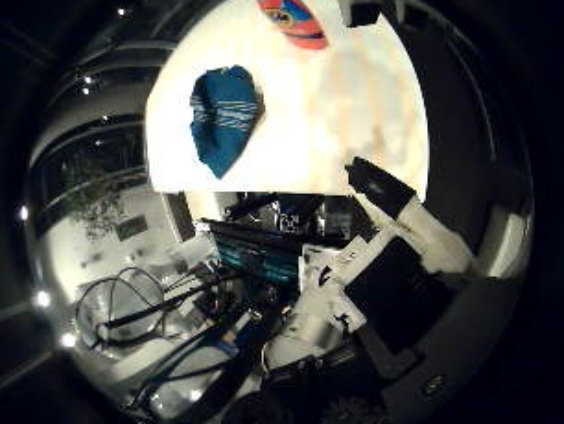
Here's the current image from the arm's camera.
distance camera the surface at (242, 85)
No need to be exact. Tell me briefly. The camera is 235 mm from the surface at (242, 85).
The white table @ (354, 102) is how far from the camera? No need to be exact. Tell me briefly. Around 202 mm.
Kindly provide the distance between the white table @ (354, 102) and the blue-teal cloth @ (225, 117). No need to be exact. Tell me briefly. I'd say 301 mm.
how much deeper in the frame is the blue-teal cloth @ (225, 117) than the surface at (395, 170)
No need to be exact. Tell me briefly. Something like 90 mm.
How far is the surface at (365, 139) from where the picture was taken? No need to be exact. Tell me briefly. The surface at (365, 139) sits about 219 mm away.
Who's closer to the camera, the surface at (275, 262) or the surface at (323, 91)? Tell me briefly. the surface at (323, 91)
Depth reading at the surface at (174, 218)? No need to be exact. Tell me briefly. Estimated at 2773 mm.
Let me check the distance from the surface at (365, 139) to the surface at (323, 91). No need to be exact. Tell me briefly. Around 129 mm.
